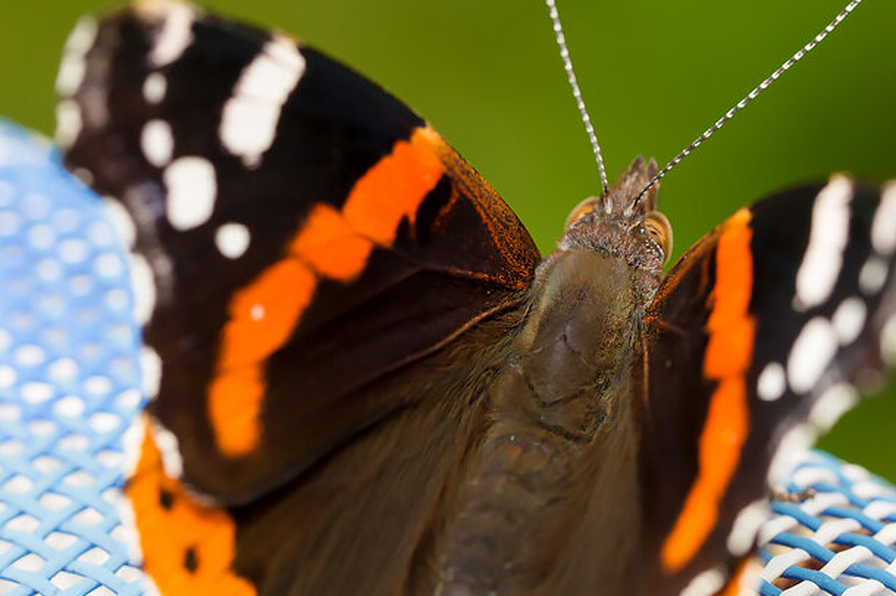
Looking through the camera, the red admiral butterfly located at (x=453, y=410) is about 8.6 centimetres away.
